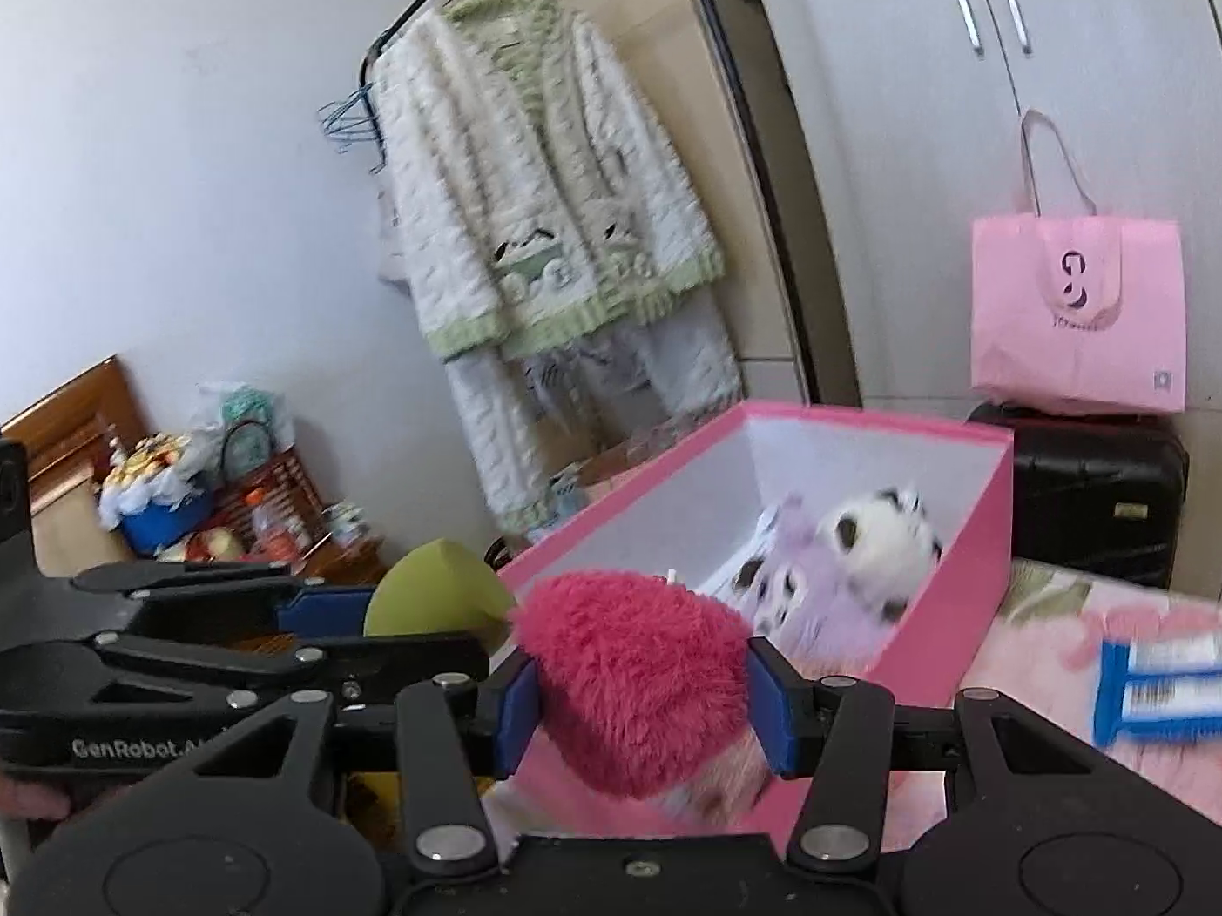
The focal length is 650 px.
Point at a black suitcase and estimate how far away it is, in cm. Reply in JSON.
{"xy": [1097, 487], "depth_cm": 68.1}
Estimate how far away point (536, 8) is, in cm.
87.6
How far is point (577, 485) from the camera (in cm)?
130.5
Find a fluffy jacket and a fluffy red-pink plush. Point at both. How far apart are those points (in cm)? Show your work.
Fluffy jacket: pixel (550, 216), depth ≈ 96.2 cm
Fluffy red-pink plush: pixel (642, 663), depth ≈ 13.4 cm
Offset in the image plane ≈ 52.3 cm
Depth offset = 96.2 − 13.4 = 82.8 cm
Total distance = √(offset in the image plane² + depth offset²) = √(52.3² + 82.8²) = 97.9 cm
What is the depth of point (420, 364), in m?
1.53
